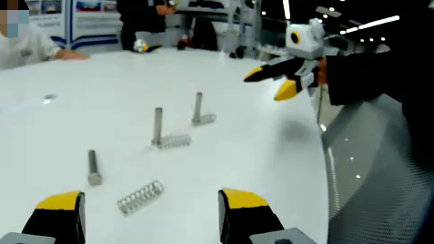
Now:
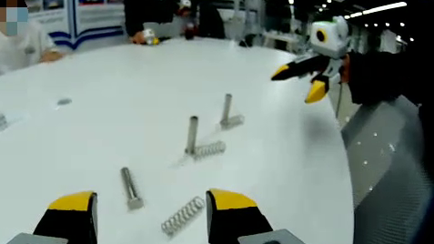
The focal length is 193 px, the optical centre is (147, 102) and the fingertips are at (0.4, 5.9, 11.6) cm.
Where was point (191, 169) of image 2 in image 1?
[155, 157]
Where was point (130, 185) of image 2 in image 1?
[94, 165]
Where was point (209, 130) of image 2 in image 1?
[180, 126]
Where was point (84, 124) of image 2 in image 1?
[66, 116]
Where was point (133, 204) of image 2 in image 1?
[93, 180]
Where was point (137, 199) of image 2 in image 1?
[98, 176]
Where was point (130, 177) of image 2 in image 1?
[95, 158]
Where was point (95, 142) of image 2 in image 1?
[72, 131]
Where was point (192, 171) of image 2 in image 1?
[156, 159]
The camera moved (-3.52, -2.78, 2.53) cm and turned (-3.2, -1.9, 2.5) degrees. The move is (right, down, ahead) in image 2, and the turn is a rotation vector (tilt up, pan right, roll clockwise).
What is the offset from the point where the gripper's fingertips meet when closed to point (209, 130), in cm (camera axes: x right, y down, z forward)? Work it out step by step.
In image 1: (180, 126)
Lens distortion: too large to triangulate
Depth ≈ 32.2 cm
Right of the camera ≈ 10.8 cm
Down from the camera ≈ 4.9 cm
From the fingertips = (right, down, depth) − fingertips = (10.8, 4.9, 32.2) − (0.4, 5.9, 11.6) = (10.4, -1.0, 20.6) cm
If I closed now, would that point be between the fingertips? no
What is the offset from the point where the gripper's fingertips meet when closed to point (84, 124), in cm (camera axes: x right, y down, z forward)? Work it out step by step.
In image 1: (66, 116)
Lens distortion: small
Corrected for the turn = (66, 116) rotated by (3.2, 1.9, -2.5) degrees = (74, 108)
Shift in y = 108 − 124 = -16 px
Pixels from centre = 108 − 102 = 6 px
Depth = (focal length × move down − pixels from centre × move ahead) ÷ shift = (193 × (-2.78) − 6 × 2.53) ÷ (-16) = (-536.54 − 15.18) ÷ (-16) = -551.72 ÷ (-16) = 34.5 cm
Right of the camera ≈ -11.9 cm
Down from the camera ≈ 4.1 cm
From the fingertips = (right, down, depth) − fingertips = (-11.9, 4.1, 34.5) − (0.4, 5.9, 11.6) = (-12.3, -1.8, 22.9) cm
If I closed now, would that point be between the fingertips? no
